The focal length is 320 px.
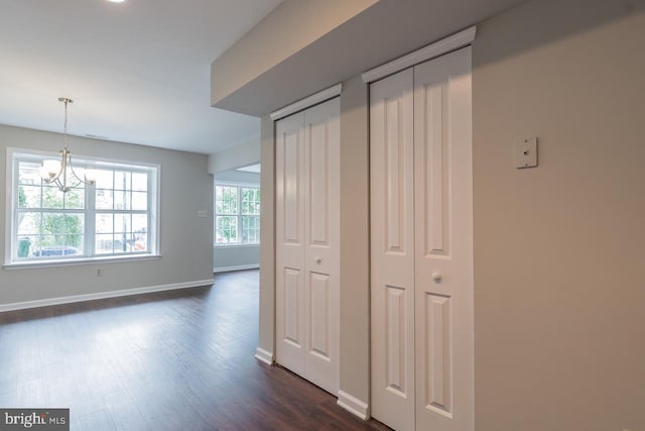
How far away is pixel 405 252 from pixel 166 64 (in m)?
2.44

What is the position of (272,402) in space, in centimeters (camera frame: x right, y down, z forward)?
(-35, 131, 224)

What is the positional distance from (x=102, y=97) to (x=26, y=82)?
0.59 m

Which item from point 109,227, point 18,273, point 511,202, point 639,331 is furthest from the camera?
point 109,227

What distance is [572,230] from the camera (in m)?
1.29

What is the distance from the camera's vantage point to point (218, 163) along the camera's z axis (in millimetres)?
6125

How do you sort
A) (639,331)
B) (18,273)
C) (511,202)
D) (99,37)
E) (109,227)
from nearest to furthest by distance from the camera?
(639,331)
(511,202)
(99,37)
(18,273)
(109,227)

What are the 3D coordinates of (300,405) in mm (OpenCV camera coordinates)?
(-150, 1313, 2201)

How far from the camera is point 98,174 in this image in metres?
5.39

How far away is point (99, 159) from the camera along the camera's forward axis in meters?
5.22

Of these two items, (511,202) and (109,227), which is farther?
(109,227)

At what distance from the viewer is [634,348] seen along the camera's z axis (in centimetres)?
115

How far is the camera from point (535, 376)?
4.50 feet

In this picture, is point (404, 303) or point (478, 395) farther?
point (404, 303)

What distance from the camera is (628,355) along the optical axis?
3.81 feet

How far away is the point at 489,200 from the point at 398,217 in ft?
1.75

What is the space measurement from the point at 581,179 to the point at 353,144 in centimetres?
126

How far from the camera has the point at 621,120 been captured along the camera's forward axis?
1180 mm

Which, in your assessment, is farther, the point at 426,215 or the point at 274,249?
the point at 274,249

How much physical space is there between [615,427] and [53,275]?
6.29 meters

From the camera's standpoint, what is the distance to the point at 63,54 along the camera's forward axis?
2.50m

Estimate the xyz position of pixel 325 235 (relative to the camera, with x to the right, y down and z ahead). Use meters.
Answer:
(0.02, 0.15, 2.40)

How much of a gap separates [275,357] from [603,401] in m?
2.29
